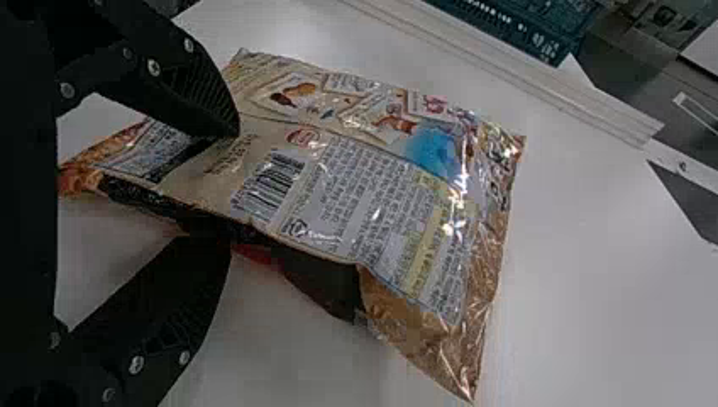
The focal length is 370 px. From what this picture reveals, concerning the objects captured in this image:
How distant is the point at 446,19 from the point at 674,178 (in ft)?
10.938

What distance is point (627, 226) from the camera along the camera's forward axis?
1.213ft

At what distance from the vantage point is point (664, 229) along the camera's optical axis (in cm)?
39.6

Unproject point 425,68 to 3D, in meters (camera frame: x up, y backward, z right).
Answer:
(0.161, -0.443, 0.074)

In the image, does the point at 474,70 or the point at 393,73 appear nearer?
the point at 393,73

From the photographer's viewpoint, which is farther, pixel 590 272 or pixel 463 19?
pixel 463 19

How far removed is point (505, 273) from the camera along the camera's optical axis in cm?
25.6

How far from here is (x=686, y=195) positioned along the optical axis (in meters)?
2.716

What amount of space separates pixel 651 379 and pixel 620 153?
1.195 ft

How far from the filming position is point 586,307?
265 mm

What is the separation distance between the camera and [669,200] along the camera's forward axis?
45.6 centimetres

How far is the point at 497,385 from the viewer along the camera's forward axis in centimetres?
19.6

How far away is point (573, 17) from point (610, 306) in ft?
1.386

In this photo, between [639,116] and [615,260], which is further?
[639,116]

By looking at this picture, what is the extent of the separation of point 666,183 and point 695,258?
3.020 meters

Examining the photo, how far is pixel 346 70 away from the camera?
367mm

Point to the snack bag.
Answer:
[339,195]

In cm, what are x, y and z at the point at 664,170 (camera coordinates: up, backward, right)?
(25.3, -292.5, 240.7)
